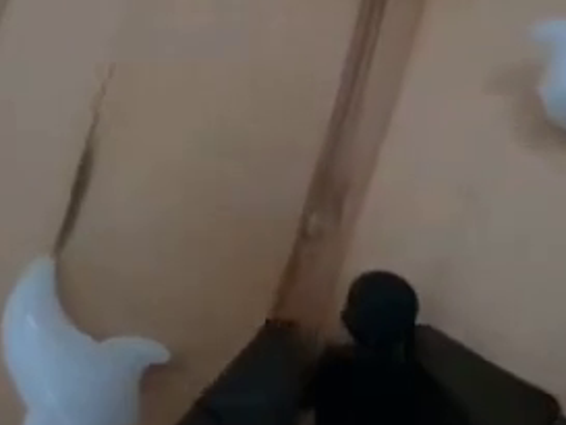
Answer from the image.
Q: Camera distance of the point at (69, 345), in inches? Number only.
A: 4.0
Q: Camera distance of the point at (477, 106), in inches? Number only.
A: 4.1
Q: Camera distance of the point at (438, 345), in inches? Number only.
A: 3.7
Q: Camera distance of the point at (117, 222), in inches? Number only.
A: 4.1
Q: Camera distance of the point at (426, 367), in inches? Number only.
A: 3.6
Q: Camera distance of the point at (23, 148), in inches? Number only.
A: 4.2
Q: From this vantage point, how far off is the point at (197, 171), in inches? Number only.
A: 4.1
